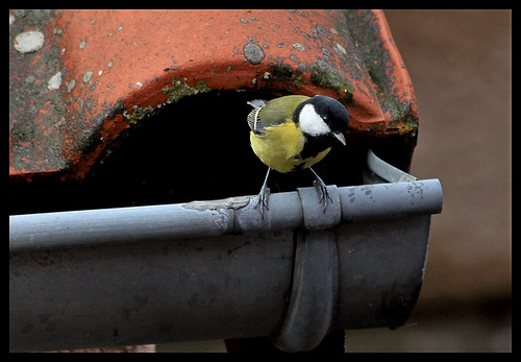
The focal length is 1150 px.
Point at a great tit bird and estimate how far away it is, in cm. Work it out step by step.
Pixel: (295, 136)
Edges: (255, 204), (335, 99)
Apparent span = sqrt((335 - 255)^2 + (204 - 99)^2) = 132 px
Real span ≈ 8.1 cm
Depth = focal length * real span / apparent span = 1150 * 8.1 / 132 = 70.6 cm
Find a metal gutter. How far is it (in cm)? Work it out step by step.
Pixel: (222, 267)
Edges: (9, 289), (425, 248)
Apparent span = sqrt((425 - 9)^2 + (289 - 248)^2) = 418 px
Real span ≈ 21.4 cm
Depth = focal length * real span / apparent span = 1150 * 21.4 / 418 = 58.9 cm
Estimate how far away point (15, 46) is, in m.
0.705
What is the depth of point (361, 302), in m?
0.617
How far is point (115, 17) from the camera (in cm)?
67.6
